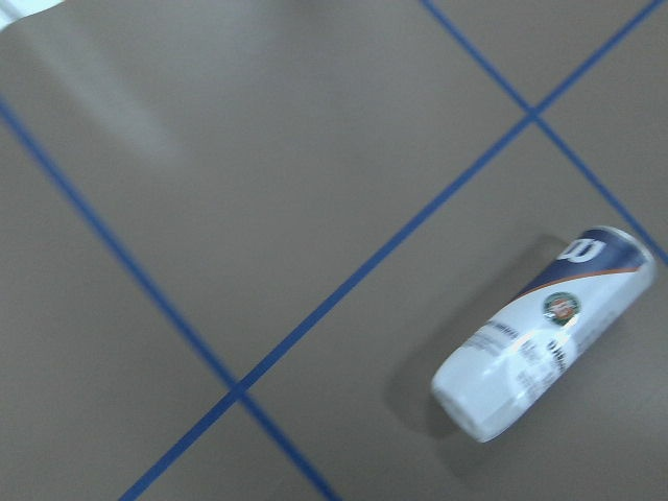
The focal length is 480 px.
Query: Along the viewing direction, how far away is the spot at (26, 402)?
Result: Depth: 16.6 inches.
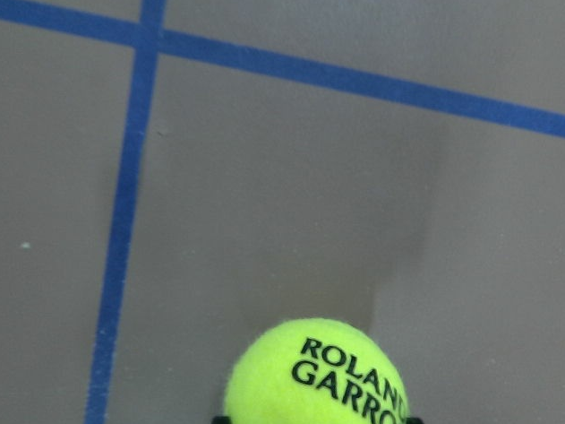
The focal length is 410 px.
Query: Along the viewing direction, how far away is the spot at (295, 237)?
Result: Depth: 7.6 inches.
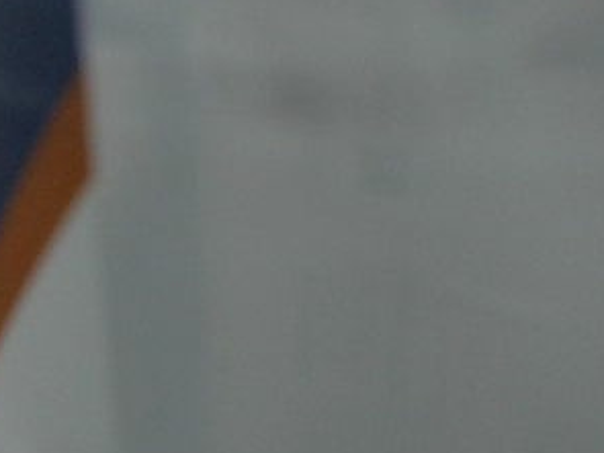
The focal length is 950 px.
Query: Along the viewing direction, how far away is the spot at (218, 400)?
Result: Depth: 5.6 inches.
